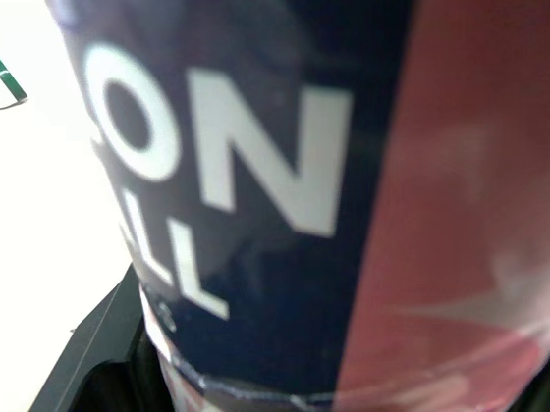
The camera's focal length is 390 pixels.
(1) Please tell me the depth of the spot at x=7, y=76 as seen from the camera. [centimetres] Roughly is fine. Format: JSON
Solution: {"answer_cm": 19}
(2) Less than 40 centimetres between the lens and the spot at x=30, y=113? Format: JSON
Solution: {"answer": true}
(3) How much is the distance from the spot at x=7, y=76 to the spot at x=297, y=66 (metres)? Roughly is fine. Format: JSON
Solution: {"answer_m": 0.21}
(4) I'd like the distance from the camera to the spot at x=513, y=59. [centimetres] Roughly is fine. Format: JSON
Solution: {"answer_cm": 3}
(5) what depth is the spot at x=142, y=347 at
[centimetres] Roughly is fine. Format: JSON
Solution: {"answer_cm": 6}
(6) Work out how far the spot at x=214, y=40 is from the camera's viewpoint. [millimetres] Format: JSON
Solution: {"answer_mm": 35}
